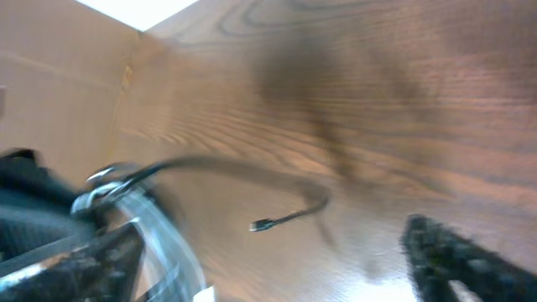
the black plug at 260,226 ahead of fingertips along the approach axis - 22.0 centimeters
left/right shift for the black plug at 260,226 - left: 0.9 centimeters
